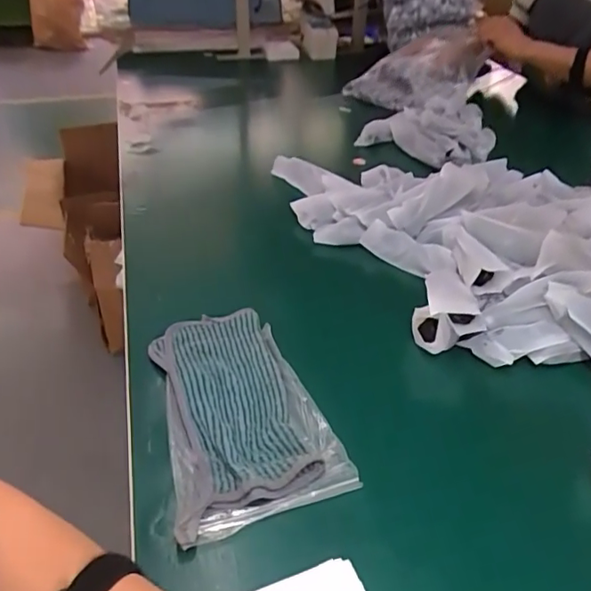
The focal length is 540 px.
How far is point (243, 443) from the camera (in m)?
0.50
